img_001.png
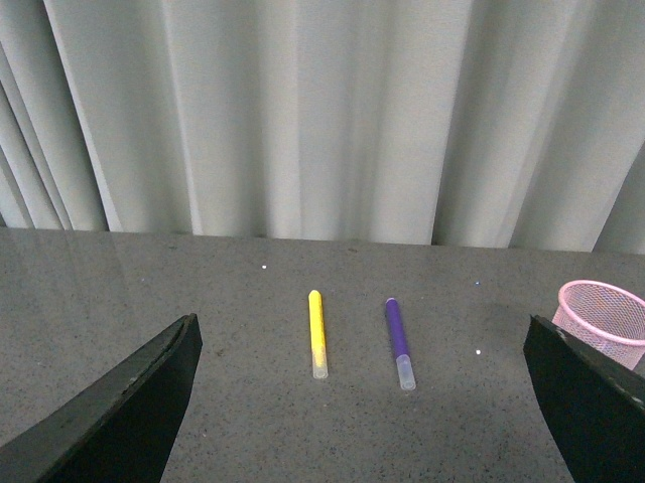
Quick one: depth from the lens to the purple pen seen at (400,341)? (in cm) ~45.6 cm
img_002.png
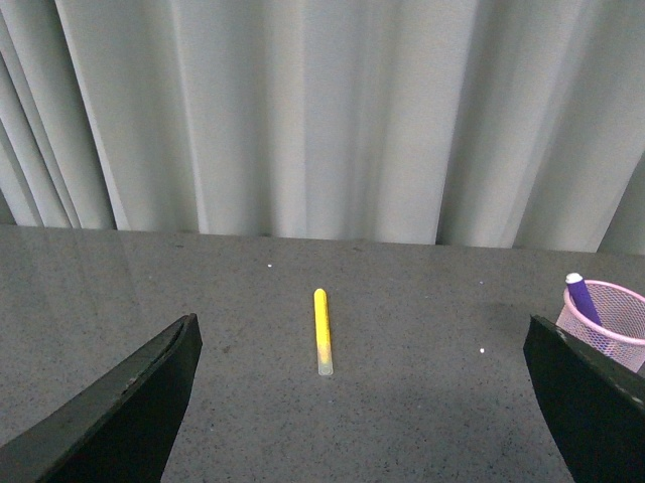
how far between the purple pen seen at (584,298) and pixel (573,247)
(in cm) ~31.9 cm
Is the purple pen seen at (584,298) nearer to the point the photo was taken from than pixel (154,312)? yep
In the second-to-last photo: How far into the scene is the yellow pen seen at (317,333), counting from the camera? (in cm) ~46.6 cm
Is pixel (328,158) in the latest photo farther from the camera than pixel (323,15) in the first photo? yep
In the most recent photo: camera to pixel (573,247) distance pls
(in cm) ~66.9 cm
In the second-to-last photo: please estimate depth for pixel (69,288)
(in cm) ~53.2 cm
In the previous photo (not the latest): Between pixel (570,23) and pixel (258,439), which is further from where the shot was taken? pixel (570,23)
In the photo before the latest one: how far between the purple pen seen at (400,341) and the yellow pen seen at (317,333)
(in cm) ~9.5 cm
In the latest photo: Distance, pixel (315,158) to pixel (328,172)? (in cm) ~3.3 cm
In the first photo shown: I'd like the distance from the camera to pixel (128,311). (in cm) ~49.7 cm
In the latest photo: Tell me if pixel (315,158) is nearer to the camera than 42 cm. nope
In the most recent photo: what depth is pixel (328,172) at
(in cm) ~60.4 cm
